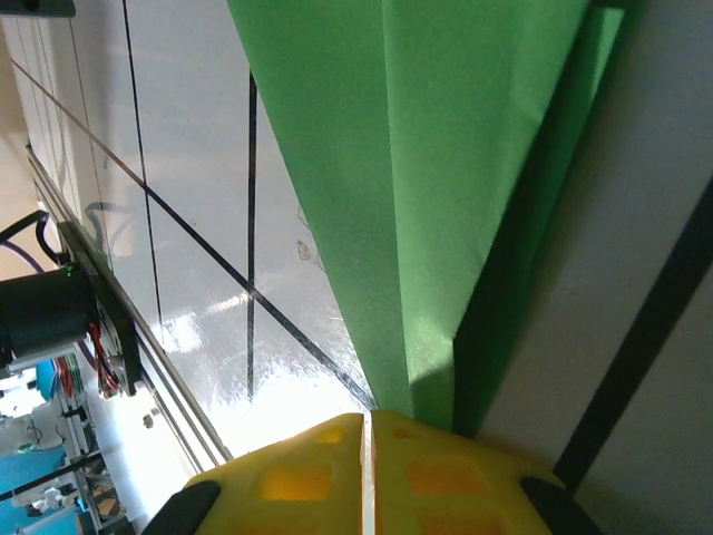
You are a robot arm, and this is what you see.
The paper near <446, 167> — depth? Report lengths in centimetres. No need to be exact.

7 centimetres

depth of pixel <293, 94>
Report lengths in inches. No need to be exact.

4 inches

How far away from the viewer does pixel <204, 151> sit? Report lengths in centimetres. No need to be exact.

14 centimetres

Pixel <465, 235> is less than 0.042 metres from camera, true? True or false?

false

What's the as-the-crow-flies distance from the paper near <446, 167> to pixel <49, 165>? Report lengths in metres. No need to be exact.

0.49 metres

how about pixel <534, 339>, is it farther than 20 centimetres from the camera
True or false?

false

